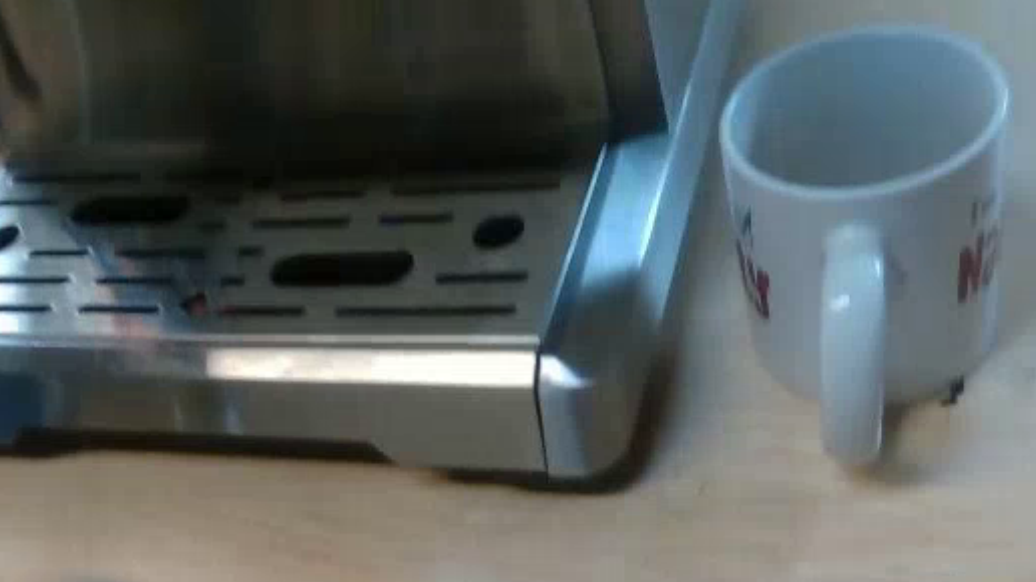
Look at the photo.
The physical length of the white mug comes to roughly 13.9 cm.
The breadth of the white mug is about 7.8 cm.
The white mug is at a depth of 34.4 cm.
